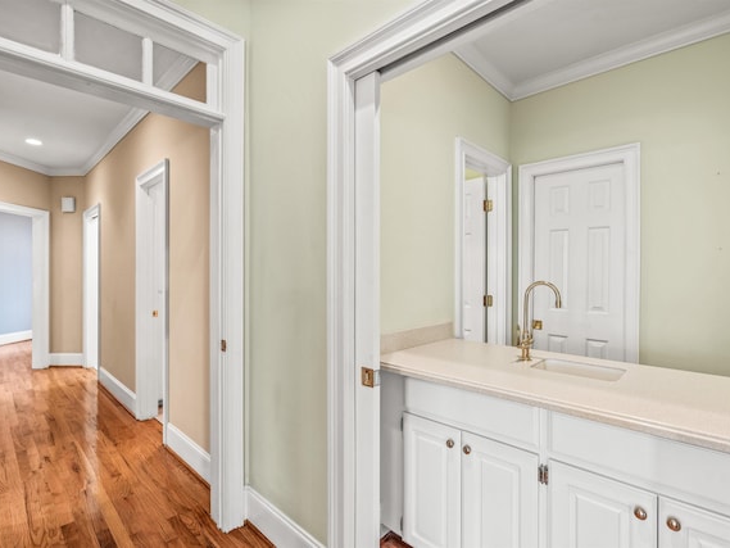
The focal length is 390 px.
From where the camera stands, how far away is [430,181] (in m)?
2.20

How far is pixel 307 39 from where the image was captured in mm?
1614

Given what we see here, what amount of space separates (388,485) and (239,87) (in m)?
1.98

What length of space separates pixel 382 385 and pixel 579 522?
0.85m

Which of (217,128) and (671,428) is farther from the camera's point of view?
(217,128)

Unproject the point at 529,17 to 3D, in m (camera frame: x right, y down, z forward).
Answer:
(0.91, -1.43, 2.16)

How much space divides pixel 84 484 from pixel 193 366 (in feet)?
2.90

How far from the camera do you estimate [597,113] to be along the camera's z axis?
260 centimetres

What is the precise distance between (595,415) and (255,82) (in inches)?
76.3

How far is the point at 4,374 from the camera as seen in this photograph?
479cm

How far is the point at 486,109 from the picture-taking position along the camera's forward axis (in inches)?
106

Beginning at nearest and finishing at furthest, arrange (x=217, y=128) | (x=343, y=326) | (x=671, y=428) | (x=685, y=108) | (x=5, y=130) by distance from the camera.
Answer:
(x=671, y=428), (x=343, y=326), (x=217, y=128), (x=685, y=108), (x=5, y=130)

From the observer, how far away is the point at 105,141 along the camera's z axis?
4170 millimetres

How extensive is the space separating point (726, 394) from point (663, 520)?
0.50 metres

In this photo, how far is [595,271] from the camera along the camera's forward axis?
8.70ft

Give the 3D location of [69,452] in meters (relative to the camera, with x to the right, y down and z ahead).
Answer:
(-2.07, 1.25, 2.71)

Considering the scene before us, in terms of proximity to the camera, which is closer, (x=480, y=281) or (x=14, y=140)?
(x=480, y=281)

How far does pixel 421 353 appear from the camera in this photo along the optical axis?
189cm

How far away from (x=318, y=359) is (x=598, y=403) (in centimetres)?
99

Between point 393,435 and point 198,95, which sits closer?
point 393,435

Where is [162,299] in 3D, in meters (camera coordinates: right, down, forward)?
(-1.82, 0.23, 3.48)

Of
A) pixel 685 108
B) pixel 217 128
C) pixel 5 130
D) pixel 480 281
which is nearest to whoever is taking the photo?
pixel 217 128

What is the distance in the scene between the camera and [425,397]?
5.28ft
